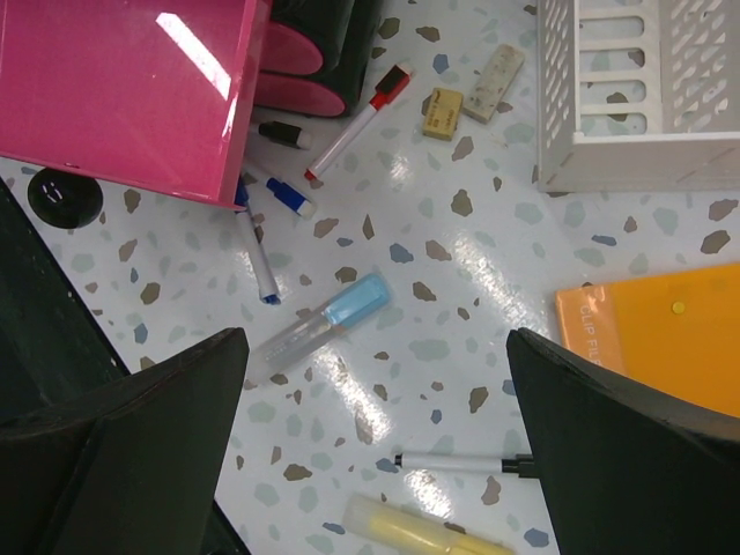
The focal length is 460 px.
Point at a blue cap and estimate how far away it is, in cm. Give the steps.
Location: (368, 295)
Endpoints: (329, 321), (384, 284)
Apparent span = √((384 - 329)² + (321 - 284)²) = 66 px
Physical span ≈ 4.5 cm
Depth = focal length · physical span / apparent span = 460 · 4.5 / 66 = 31.4 cm
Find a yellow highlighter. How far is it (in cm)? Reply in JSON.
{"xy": [371, 519], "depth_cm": 31.4}
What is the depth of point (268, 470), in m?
0.329
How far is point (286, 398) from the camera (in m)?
0.331
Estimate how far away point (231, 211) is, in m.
0.350
